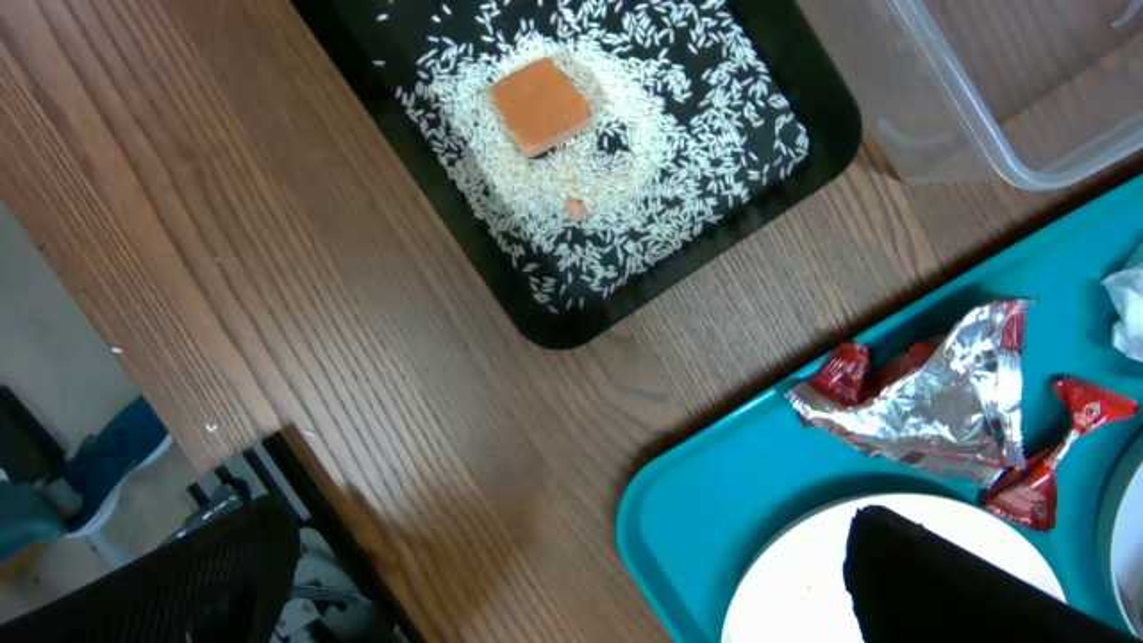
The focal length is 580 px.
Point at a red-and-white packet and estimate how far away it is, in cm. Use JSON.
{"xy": [1018, 499], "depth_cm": 30.4}
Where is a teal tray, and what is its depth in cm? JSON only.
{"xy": [759, 470], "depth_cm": 32.5}
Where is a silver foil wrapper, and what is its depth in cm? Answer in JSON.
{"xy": [938, 422], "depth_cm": 29.2}
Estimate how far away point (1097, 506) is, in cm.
31.7
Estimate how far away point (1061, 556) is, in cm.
32.3
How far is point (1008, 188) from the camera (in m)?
0.30
